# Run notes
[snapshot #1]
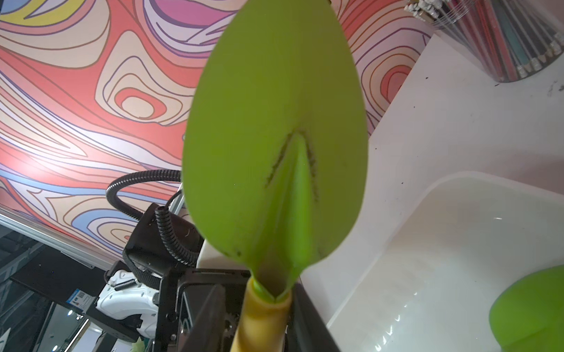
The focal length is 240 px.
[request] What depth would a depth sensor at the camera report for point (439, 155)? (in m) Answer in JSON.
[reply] {"estimate_m": 0.427}
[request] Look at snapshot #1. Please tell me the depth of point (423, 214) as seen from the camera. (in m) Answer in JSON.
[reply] {"estimate_m": 0.323}
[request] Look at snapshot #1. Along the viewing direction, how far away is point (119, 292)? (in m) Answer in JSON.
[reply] {"estimate_m": 0.342}
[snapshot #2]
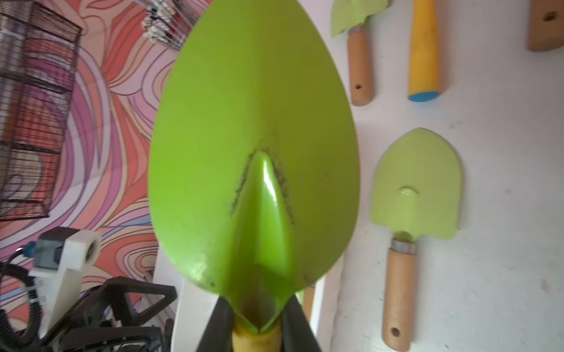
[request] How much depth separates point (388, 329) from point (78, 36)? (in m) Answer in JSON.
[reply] {"estimate_m": 0.254}
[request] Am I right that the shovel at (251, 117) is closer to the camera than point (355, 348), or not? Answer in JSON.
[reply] {"estimate": true}
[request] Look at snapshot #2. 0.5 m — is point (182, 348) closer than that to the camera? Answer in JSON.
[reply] {"estimate": true}
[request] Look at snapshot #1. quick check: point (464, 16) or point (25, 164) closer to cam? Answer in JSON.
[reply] {"estimate": "point (464, 16)"}
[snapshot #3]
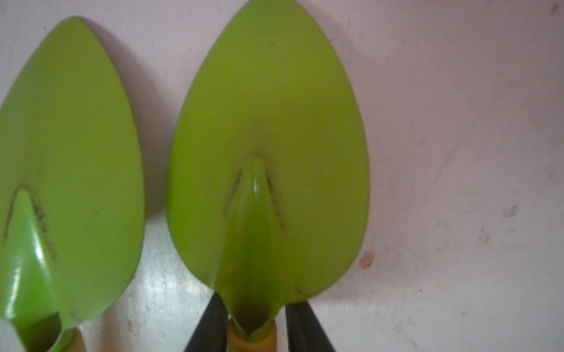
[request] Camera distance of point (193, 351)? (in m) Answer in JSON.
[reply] {"estimate_m": 0.063}
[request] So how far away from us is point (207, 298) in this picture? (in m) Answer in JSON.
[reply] {"estimate_m": 0.106}
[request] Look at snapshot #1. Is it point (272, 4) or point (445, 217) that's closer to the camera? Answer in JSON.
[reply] {"estimate": "point (272, 4)"}
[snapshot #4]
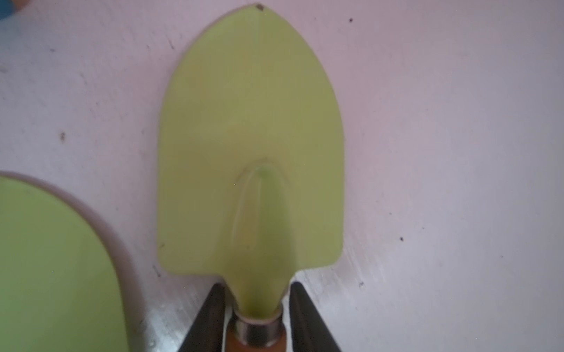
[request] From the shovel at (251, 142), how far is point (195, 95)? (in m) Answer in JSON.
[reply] {"estimate_m": 0.027}
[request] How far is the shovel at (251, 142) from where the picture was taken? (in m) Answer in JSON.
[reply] {"estimate_m": 0.089}
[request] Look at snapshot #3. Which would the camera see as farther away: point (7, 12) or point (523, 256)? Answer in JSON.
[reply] {"estimate": "point (523, 256)"}
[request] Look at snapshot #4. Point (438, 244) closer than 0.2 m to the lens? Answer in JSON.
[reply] {"estimate": true}
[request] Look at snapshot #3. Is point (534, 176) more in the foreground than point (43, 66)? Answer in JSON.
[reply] {"estimate": false}
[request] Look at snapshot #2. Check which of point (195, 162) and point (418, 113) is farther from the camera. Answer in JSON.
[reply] {"estimate": "point (418, 113)"}
